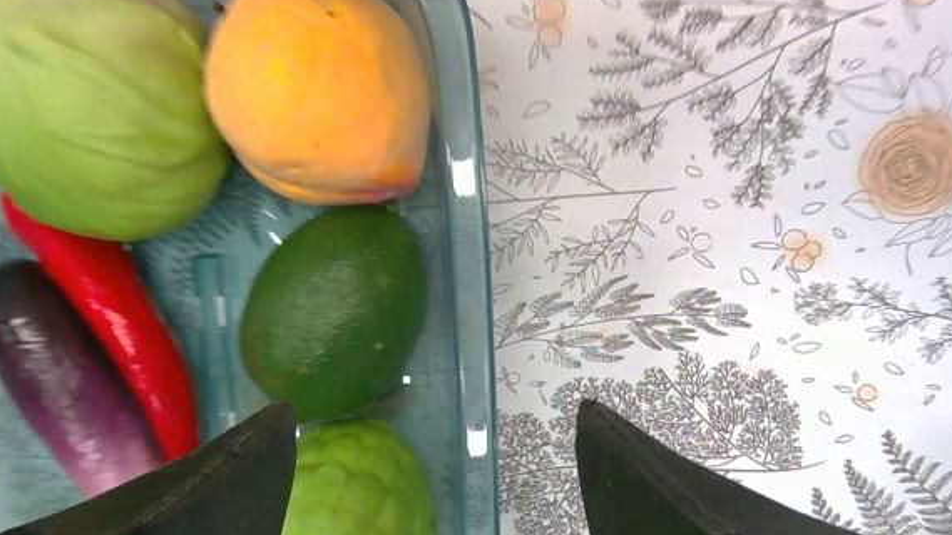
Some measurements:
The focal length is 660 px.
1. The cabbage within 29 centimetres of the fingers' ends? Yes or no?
Yes.
